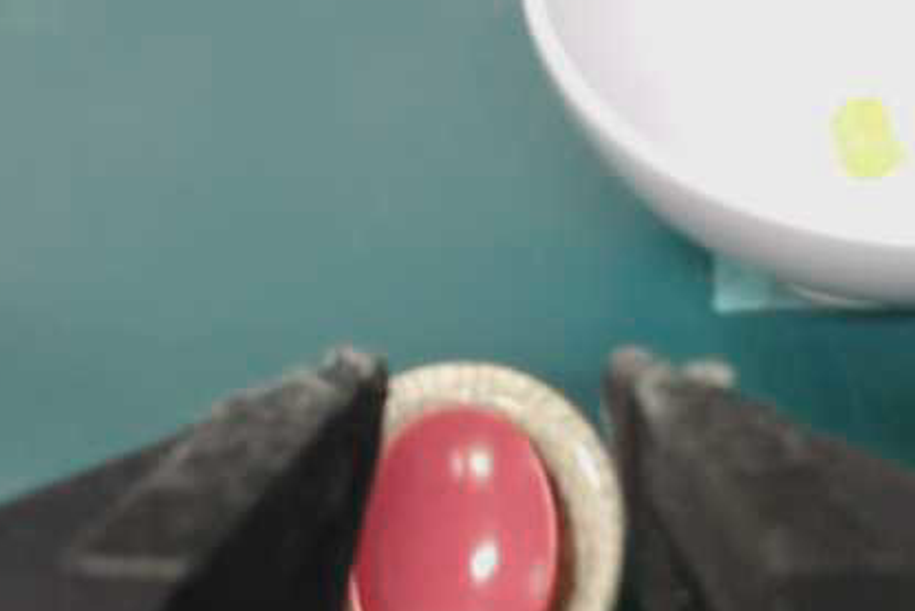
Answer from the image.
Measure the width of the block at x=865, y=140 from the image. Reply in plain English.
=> Measured across, the block at x=865, y=140 comes to 14 mm.
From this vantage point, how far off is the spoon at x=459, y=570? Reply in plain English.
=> Along the camera's viewing axis, the spoon at x=459, y=570 is 259 mm out.
